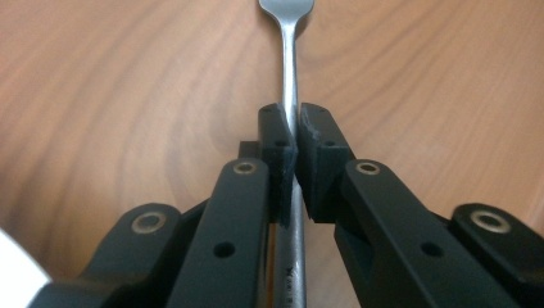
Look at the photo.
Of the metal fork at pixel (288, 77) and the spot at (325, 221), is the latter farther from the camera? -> Nope
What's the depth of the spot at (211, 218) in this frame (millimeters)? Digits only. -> 60
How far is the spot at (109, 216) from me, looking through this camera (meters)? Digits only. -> 0.101
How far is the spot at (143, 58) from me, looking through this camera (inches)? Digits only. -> 4.3
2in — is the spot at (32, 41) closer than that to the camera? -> Nope
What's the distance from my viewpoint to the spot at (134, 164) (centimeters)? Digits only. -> 10.4
